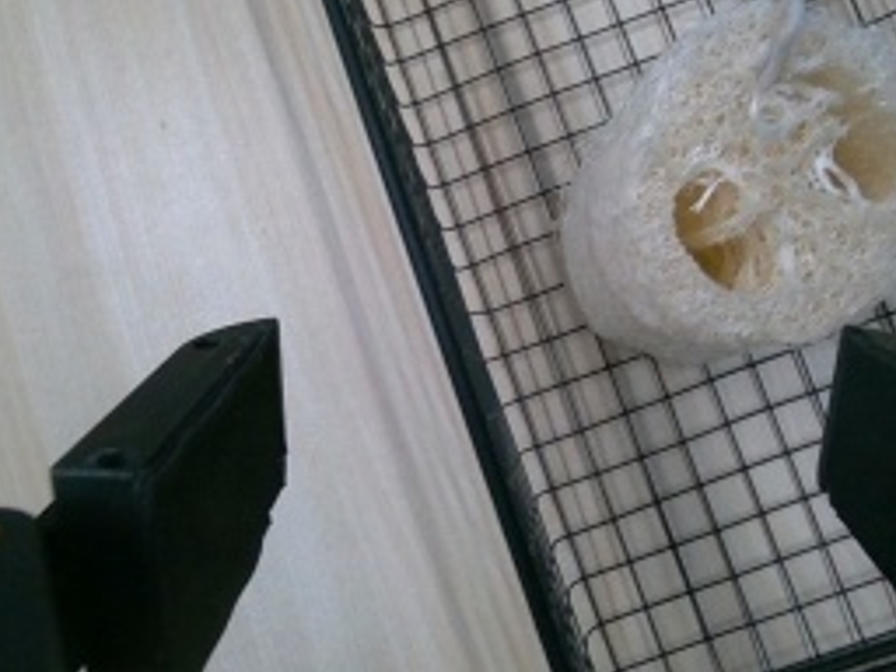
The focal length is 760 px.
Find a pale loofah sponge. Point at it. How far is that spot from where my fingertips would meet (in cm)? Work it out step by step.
Where the fingertips would meet: at (538, 352), depth ≈ 11.2 cm
Pale loofah sponge: at (761, 180), depth ≈ 13.5 cm
Forward = object depth − fingertip depth = 13.5 − 11.2 = 2.3 cm
Right of the fingertips ≈ 4.2 cm
Down from the fingertips ≈ -2.9 cm
Straight-line distance = √(forward² + right² + down²) = √(2.3² + 4.2² + (-2.9)²) = 5.6 cm
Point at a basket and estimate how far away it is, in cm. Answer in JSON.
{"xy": [722, 617], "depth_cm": 20.6}
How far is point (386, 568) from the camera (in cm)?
21.5
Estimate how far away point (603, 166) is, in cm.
14.6
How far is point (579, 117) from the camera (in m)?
0.22
